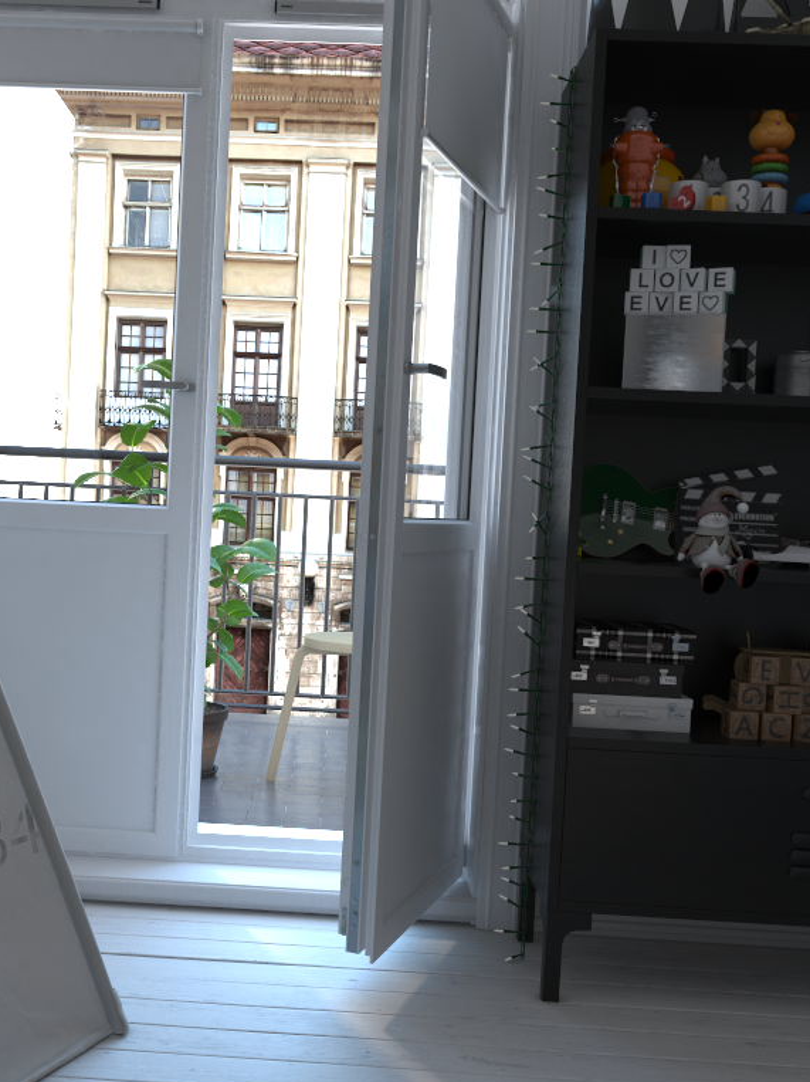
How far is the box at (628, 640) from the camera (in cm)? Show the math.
Edge pixels: (573, 639), (693, 644)
Actual size ≈ 22.4 cm
Size in pixels = √((693 - 573)² + (644 - 639)²) = 120 px
Focal length ≈ 1260 px
Depth = focal length · actual size / size in pixels = 1260 · 22.4 / 120 = 235.2 cm
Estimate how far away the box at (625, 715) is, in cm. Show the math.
Edge pixels: (572, 711), (690, 716)
Actual size ≈ 22.1 cm
Size in pixels = √((690 - 572)² + (716 - 711)²) = 118 px
Depth = focal length · actual size / size in pixels = 1260 · 22.1 / 118 = 236.0 cm
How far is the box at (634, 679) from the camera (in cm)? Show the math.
Edge pixels: (570, 676), (682, 681)
Actual size ≈ 21.1 cm
Size in pixels = √((682 - 570)² + (681 - 676)²) = 112 px
Depth = focal length · actual size / size in pixels = 1260 · 21.1 / 112 = 237.4 cm
